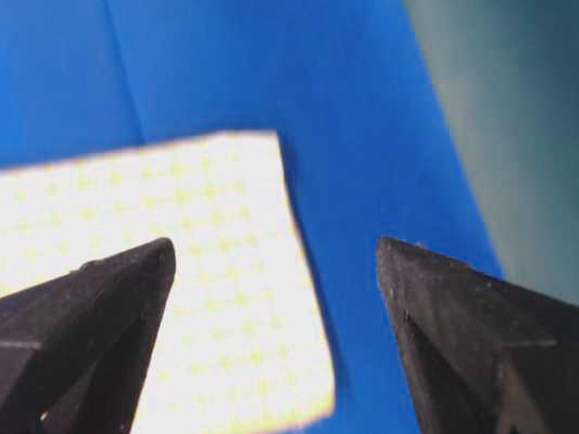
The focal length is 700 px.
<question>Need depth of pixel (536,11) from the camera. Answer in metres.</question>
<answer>0.416</answer>
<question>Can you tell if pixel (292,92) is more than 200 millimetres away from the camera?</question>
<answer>yes</answer>
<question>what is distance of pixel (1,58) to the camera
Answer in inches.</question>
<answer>13.5</answer>
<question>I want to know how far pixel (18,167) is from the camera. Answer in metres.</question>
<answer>0.326</answer>
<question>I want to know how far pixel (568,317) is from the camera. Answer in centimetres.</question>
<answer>9.6</answer>
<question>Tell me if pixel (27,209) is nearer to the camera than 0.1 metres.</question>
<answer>no</answer>
